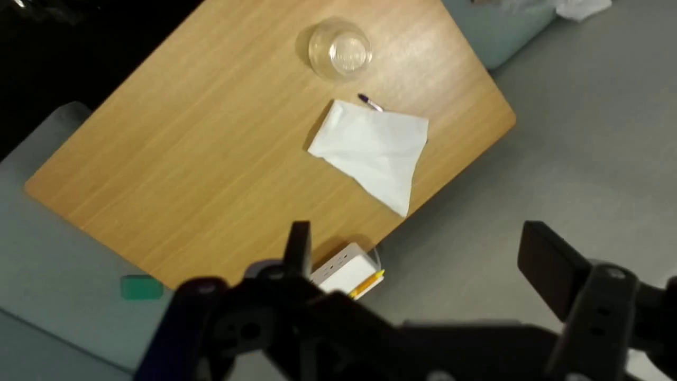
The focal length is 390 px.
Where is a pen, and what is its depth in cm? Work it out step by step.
Pixel: (363, 97)
Endpoints: (358, 93), (382, 111)
Apparent span = √((382 − 358)² + (111 − 93)²) = 30 px
Real span ≈ 4.9 cm
Depth = focal length × real span / apparent span = 390 × 4.9 / 30 = 63.7 cm
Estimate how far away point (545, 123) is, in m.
0.752
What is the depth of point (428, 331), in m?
0.093
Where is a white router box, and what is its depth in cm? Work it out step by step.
Pixel: (346, 270)
Endpoints: (332, 257), (355, 287)
Apparent span = √((355 − 332)² + (287 − 257)²) = 38 px
Real span ≈ 6.1 cm
Depth = focal length × real span / apparent span = 390 × 6.1 / 38 = 62.6 cm
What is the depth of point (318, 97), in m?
0.605
